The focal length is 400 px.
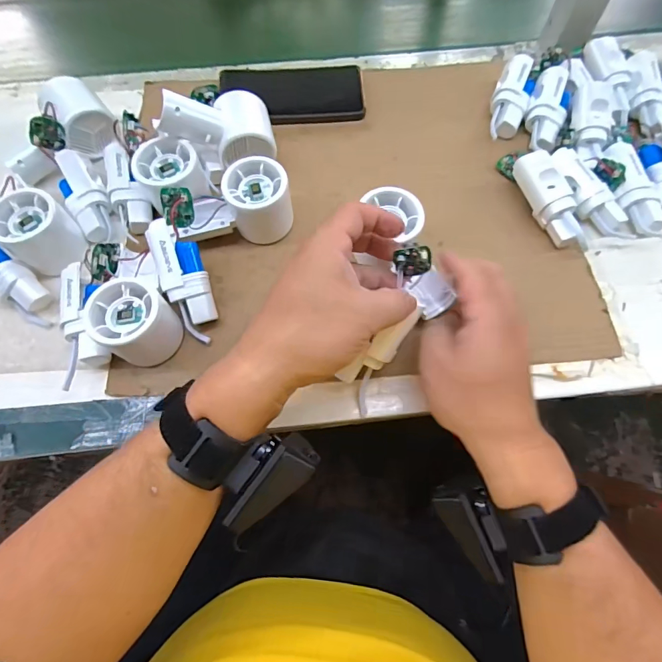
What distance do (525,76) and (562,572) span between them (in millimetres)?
463

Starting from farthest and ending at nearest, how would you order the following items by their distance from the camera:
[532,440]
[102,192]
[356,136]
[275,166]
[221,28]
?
[221,28] → [356,136] → [102,192] → [275,166] → [532,440]

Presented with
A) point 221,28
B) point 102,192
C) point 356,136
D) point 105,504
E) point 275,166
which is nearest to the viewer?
point 105,504

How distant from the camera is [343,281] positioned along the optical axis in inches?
9.34

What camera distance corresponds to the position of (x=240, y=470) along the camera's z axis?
258mm

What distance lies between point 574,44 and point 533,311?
33.7cm

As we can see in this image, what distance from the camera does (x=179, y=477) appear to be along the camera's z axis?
0.237 meters

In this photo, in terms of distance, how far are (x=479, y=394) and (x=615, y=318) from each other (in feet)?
0.651

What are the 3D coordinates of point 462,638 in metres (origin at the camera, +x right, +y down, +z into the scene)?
(0.121, 0.283, 0.373)

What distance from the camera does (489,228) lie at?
0.405 m

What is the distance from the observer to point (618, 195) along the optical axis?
0.387 meters

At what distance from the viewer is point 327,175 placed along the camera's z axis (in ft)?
1.376

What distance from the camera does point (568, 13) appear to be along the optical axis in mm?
453

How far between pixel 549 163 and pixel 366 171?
174 millimetres

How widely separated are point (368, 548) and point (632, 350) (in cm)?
30.1

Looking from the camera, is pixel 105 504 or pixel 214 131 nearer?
pixel 105 504

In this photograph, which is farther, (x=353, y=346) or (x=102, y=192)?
(x=102, y=192)

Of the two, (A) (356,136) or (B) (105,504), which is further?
(A) (356,136)

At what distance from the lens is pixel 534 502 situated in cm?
25.0

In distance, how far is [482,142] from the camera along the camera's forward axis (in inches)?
17.04

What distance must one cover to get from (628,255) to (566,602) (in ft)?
1.017

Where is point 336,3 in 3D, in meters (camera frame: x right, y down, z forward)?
(0.011, -0.704, 0.869)

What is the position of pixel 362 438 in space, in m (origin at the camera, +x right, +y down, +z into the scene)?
(0.033, 0.112, 0.421)
